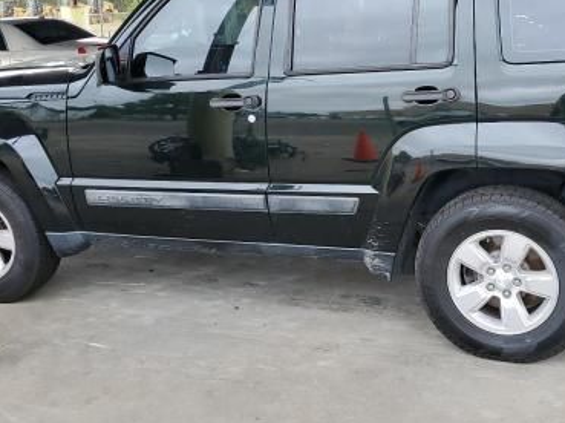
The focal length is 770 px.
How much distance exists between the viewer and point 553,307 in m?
3.30

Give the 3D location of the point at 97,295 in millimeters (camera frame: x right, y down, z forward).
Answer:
(-1085, 485, 4668)

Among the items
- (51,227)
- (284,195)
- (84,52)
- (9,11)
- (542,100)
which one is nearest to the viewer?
(542,100)

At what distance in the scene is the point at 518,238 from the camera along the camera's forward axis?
3292 mm

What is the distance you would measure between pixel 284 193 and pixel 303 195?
0.34 feet

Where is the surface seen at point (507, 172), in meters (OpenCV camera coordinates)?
(0.99, -0.17, 3.30)

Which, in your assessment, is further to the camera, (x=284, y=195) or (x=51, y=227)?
(x=51, y=227)

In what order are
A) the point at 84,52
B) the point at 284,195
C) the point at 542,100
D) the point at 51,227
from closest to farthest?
the point at 542,100 < the point at 284,195 < the point at 51,227 < the point at 84,52

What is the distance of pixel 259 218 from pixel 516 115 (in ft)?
4.40

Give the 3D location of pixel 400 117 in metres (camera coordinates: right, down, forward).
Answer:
(0.52, -0.42, 3.36)

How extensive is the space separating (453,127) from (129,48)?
5.82 ft

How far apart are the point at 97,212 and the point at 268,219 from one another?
1018 millimetres

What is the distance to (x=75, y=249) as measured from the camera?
14.4 feet

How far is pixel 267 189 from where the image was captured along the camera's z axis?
12.3 feet

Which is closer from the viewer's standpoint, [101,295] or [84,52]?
[101,295]

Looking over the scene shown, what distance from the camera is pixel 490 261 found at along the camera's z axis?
11.1ft

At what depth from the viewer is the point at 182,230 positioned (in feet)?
13.3

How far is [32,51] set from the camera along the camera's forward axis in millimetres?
11454

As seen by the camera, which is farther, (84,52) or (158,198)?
(84,52)

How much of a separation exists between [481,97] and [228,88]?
1228 millimetres

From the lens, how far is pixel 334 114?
350 centimetres

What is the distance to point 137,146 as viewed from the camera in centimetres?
400

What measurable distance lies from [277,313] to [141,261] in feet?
4.57
